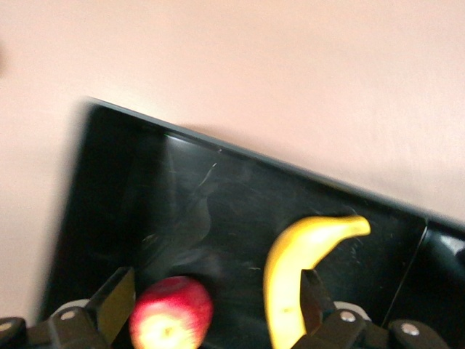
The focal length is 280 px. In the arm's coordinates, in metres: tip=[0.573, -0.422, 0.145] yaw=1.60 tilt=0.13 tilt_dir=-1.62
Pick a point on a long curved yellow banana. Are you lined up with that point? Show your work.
Long curved yellow banana: pixel (304, 243)
Spot straight below the gripper: (242, 225)
Error right in the image ≈ 0.061 m
Error up in the image ≈ -0.009 m
Image right, in the arm's axes = (cos(yaw), sin(yaw)) = (cos(1.60), sin(1.60)) = (-0.029, 1.000)
Image up, in the arm's axes = (-sin(yaw), cos(yaw)) = (-1.000, -0.029)
Move = error right × image right + error up × image up = 0.061 × (-0.029, 1.000) + (-0.009) × (-1.000, -0.029) = (0.007, 0.061) m
Goal = tip + move = (0.573, -0.422) + (0.007, 0.061) = (0.580, -0.361) m
Length of the move = √(0.007² + 0.061²) = 0.061 m
Lined up (within 0.02 m)? 0.061 ≥ 0.02, so no
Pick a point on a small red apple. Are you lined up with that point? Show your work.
Small red apple: pixel (171, 314)
Spot straight below the gripper: (242, 225)
Error right in the image ≈ -0.060 m
Error up in the image ≈ -0.069 m
Image right, in the arm's axes = (cos(yaw), sin(yaw)) = (cos(1.60), sin(1.60)) = (-0.029, 1.000)
Image up, in the arm's axes = (-sin(yaw), cos(yaw)) = (-1.000, -0.029)
Move = error right × image right + error up × image up = -0.060 × (-0.029, 1.000) + (-0.069) × (-1.000, -0.029) = (0.071, -0.058) m
Goal = tip + move = (0.573, -0.422) + (0.071, -0.058) = (0.644, -0.480) m
Length of the move = √(0.071² + (-0.058)²) = 0.092 m
Lined up (within 0.02 m)? 0.092 ≥ 0.02, so no
